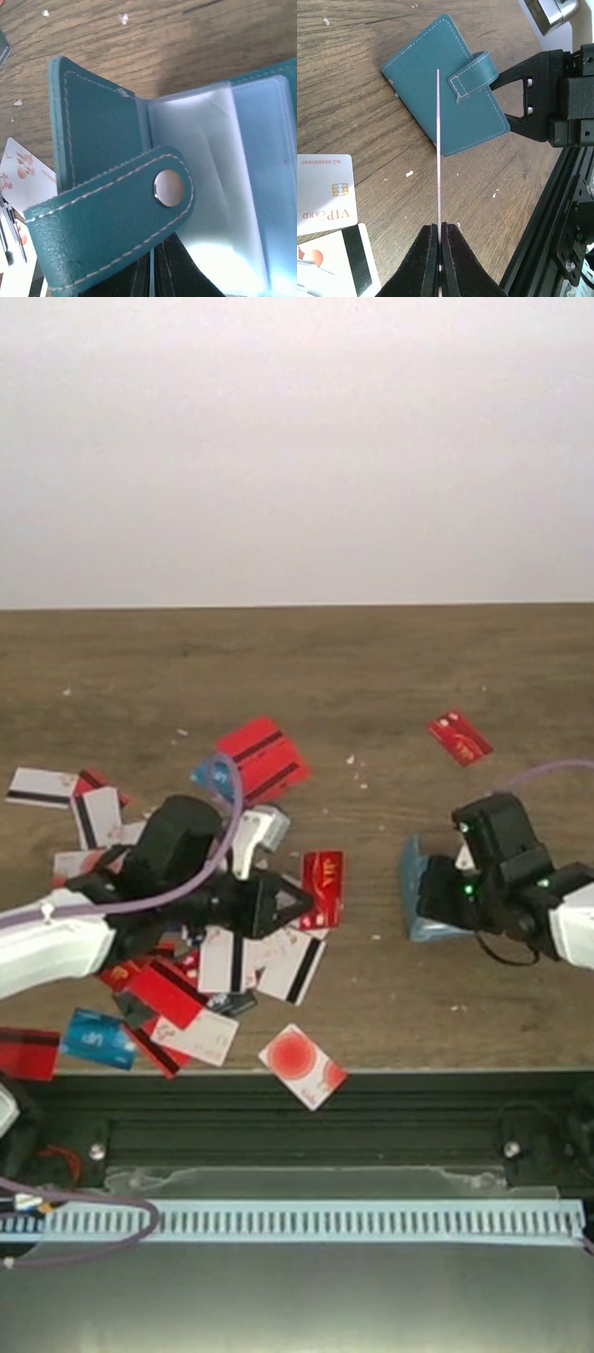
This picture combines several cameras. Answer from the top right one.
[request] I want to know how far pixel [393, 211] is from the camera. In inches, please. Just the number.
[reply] 7.9
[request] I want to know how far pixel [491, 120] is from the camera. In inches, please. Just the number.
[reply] 8.1
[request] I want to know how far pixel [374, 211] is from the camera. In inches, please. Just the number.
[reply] 7.5
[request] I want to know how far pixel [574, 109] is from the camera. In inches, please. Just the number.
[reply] 6.1
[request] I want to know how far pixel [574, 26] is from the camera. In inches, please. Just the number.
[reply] 7.2
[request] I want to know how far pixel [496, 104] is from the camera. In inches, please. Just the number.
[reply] 7.8
